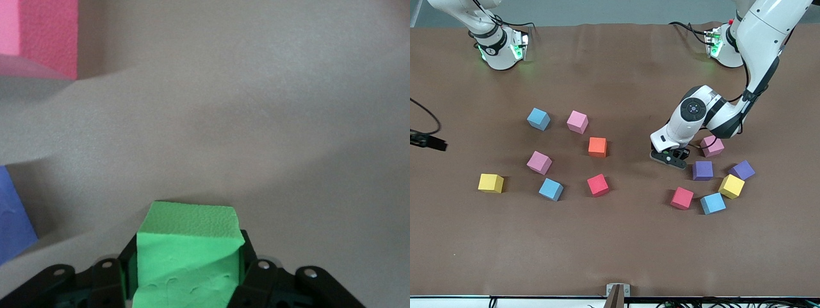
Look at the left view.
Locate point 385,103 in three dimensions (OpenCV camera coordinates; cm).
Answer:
(13.5, -4.0, 18.5)

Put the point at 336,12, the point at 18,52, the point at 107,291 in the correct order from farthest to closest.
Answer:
1. the point at 336,12
2. the point at 18,52
3. the point at 107,291

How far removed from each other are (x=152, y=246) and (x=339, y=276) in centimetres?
15.9

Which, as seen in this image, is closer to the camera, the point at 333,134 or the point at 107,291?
the point at 107,291

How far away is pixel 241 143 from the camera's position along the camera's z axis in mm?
183

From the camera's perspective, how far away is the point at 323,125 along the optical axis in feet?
0.606

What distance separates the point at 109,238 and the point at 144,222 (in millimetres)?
60

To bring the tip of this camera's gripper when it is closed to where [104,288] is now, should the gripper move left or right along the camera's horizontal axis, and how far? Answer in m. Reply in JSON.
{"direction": "left", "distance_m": 0.028}

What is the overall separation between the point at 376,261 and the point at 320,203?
69mm

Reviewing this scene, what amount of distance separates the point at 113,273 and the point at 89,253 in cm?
9.5

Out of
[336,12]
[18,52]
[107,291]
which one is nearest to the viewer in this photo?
[107,291]

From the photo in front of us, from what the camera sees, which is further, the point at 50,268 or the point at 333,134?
the point at 333,134

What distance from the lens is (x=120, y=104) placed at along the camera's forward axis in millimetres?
176

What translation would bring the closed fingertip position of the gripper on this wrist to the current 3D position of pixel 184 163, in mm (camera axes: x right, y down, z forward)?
(-6, -57, 18)

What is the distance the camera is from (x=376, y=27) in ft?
0.588

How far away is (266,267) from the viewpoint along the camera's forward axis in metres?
0.112

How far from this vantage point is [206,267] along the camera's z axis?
0.134m

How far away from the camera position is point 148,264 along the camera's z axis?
5.19 inches

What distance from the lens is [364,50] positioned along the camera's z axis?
181 millimetres

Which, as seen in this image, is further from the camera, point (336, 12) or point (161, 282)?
point (336, 12)

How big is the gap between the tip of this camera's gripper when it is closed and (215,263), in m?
0.033

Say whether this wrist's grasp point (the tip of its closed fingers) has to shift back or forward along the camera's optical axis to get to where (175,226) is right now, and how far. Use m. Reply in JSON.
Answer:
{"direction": "back", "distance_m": 0.021}

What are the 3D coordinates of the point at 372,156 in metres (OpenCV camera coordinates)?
(0.127, 0.000, 0.189)

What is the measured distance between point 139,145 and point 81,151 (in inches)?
1.63

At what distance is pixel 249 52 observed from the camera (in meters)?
0.176

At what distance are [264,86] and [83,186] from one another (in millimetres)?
150

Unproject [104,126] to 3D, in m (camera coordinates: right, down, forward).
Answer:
(-0.073, -0.021, 0.176)
